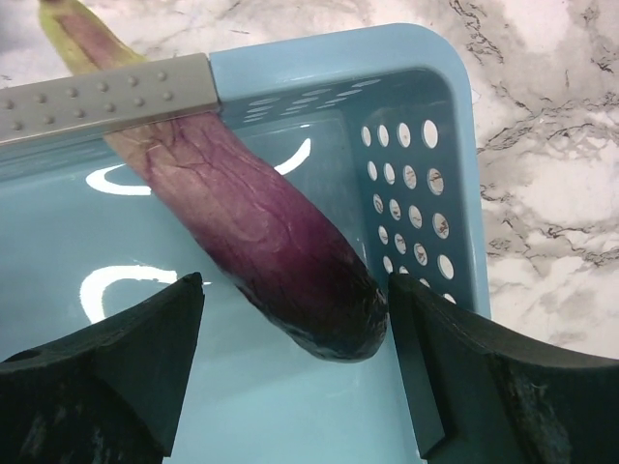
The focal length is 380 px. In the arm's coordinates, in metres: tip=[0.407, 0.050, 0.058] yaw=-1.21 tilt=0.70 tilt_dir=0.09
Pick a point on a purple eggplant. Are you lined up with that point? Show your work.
Purple eggplant: at (284, 255)
Spot straight below the gripper: (297, 284)
Error right in the picture: about -0.009 m
Error up in the picture: about 0.019 m
Picture right, in the arm's axes = (cos(yaw), sin(yaw)) = (cos(-1.21), sin(-1.21)) = (0.353, -0.936)
Picture up, in the arm's axes = (-sin(yaw), cos(yaw)) = (0.936, 0.353)
Move = error right * picture right + error up * picture up = -0.009 * (0.353, -0.936) + 0.019 * (0.936, 0.353) = (0.015, 0.015) m
Target = tip + move = (0.407, 0.050) + (0.015, 0.015) = (0.422, 0.065) m
Distance to move = sqrt(0.015^2 + 0.015^2) = 0.021 m
Lined up (within 0.02 m)? 0.021 >= 0.02, so no
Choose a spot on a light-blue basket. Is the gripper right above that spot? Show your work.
Light-blue basket: at (390, 169)
Spot straight below the gripper: (297, 284)
Error right in the picture: about 0.037 m
Error up in the picture: about 0.044 m
Picture right, in the arm's axes = (cos(yaw), sin(yaw)) = (cos(-1.21), sin(-1.21)) = (0.353, -0.936)
Picture up, in the arm's axes = (-sin(yaw), cos(yaw)) = (0.936, 0.353)
Move = error right * picture right + error up * picture up = 0.037 * (0.353, -0.936) + 0.044 * (0.936, 0.353) = (0.054, -0.019) m
Target = tip + move = (0.407, 0.050) + (0.054, -0.019) = (0.461, 0.031) m
Distance to move = sqrt(0.054^2 + (-0.019)^2) = 0.057 m
Lined up (within 0.02 m)? 0.057 >= 0.02, so no
